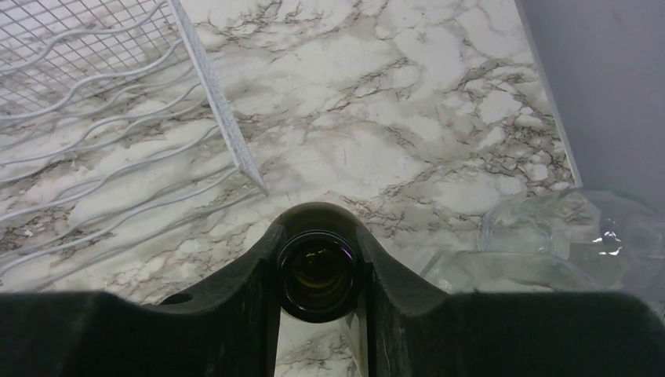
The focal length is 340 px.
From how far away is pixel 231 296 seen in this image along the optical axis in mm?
75

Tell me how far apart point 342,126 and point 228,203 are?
0.163 m

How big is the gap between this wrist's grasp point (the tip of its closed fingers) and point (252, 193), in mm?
261

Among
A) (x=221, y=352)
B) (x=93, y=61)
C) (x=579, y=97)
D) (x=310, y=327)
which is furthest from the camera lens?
(x=579, y=97)

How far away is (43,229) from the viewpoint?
0.371 metres

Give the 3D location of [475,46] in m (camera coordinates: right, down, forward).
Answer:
(0.186, -0.189, 0.445)

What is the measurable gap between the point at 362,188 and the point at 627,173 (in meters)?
0.321

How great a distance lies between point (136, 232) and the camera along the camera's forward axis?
0.378 meters

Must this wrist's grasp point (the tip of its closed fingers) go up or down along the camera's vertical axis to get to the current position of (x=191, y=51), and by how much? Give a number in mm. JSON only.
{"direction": "up", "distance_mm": 128}

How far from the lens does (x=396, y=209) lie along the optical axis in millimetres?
404

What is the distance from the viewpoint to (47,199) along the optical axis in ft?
1.234

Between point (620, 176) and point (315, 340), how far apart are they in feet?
1.371

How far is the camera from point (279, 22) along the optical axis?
43.1 centimetres

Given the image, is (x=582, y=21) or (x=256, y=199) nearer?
(x=256, y=199)

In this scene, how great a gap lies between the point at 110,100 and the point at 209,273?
0.237m

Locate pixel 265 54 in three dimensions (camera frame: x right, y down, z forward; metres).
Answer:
(-0.086, -0.169, 0.422)

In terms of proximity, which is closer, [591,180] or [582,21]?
[582,21]

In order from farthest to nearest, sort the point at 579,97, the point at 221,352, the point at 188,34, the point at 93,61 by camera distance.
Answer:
1. the point at 579,97
2. the point at 93,61
3. the point at 188,34
4. the point at 221,352

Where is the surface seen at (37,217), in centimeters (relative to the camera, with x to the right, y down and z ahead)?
(-32.9, 3.0, 37.2)

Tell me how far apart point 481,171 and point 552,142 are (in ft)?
0.349

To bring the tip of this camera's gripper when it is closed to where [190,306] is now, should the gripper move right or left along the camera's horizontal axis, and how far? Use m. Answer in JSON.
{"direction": "left", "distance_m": 0.023}

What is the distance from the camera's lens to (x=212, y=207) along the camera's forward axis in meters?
0.388

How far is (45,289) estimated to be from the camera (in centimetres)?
36.2

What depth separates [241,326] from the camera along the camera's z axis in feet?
0.254

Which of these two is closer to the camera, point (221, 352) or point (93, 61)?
point (221, 352)

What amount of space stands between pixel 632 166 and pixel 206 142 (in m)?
0.504

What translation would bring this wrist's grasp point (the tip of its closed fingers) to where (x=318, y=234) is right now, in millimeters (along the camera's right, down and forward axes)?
(0, -4, -37)
